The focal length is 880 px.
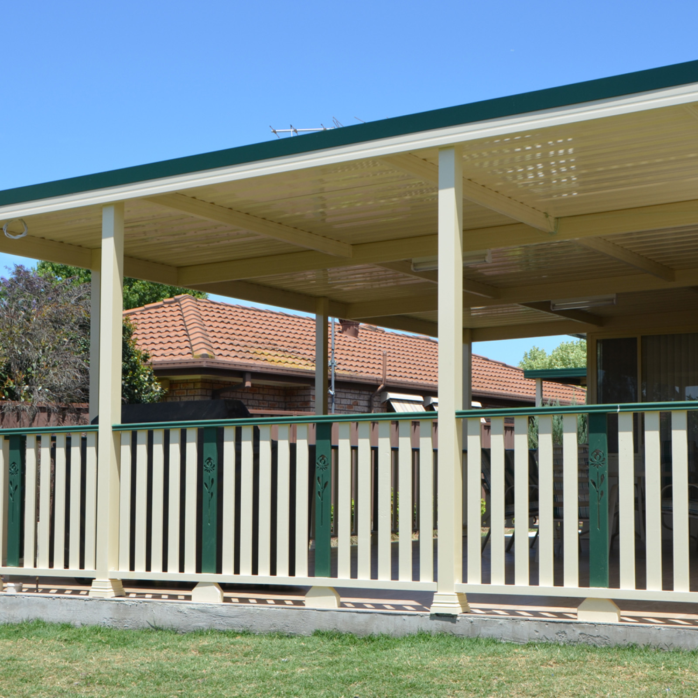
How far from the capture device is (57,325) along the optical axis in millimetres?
12969

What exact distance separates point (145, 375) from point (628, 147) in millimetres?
10364

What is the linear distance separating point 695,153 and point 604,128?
832 millimetres

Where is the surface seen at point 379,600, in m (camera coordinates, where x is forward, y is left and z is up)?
(5.57, -0.19, -1.60)

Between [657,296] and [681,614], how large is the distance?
18.8 feet

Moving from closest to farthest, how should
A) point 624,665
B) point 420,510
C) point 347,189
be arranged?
point 624,665
point 420,510
point 347,189

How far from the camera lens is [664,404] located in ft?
14.6

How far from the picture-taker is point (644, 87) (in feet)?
14.5

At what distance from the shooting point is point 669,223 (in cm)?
644

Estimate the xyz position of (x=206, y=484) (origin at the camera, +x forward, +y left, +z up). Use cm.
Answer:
(583, 95, -90)

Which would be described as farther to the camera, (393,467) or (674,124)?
(393,467)

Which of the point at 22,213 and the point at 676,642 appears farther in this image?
the point at 22,213

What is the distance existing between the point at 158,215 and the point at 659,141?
3791 millimetres

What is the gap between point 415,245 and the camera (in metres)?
7.72

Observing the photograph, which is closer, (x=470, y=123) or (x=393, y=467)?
(x=470, y=123)

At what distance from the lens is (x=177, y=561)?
229 inches

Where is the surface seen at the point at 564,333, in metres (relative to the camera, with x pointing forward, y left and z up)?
(12.30, -3.03, 0.21)

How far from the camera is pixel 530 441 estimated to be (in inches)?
732

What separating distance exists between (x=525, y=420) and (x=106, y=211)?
332 centimetres

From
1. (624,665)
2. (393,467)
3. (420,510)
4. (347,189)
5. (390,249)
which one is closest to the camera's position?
(624,665)

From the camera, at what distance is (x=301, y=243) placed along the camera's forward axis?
7.48 meters

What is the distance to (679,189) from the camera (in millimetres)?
6105

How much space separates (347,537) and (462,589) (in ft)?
2.54
